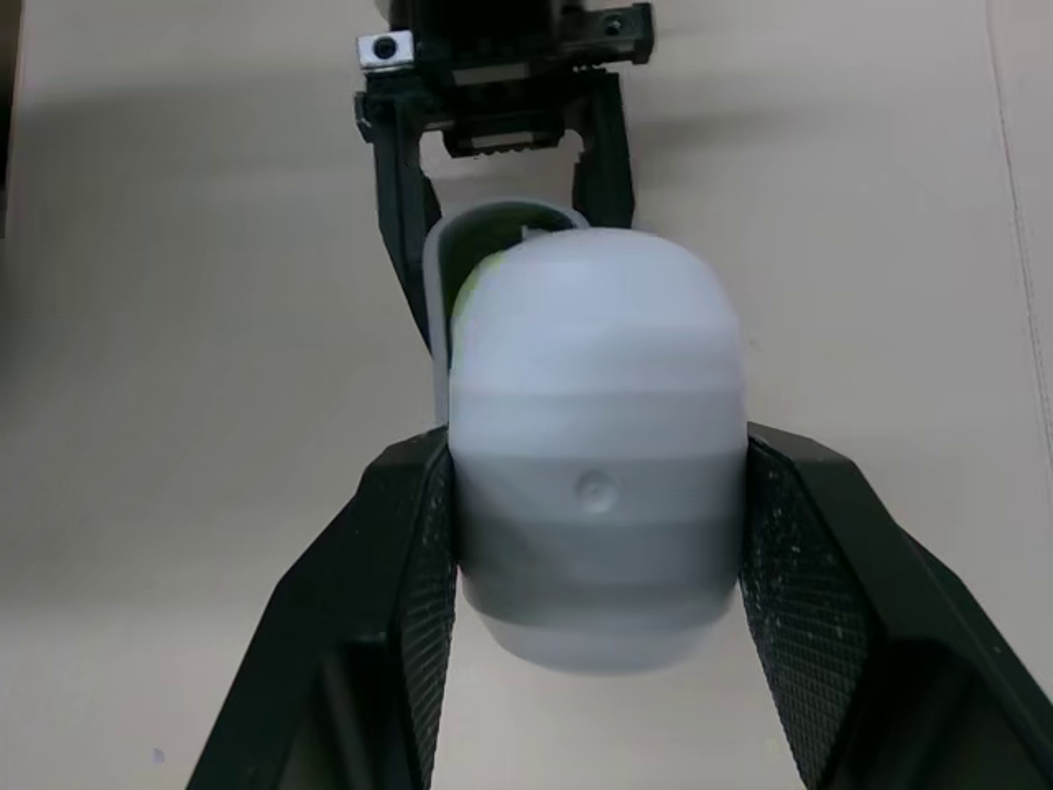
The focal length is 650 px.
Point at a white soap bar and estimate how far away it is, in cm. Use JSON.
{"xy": [598, 412], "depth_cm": 7.9}
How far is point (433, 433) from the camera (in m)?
0.092
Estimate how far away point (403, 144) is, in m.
0.169
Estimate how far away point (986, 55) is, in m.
0.219
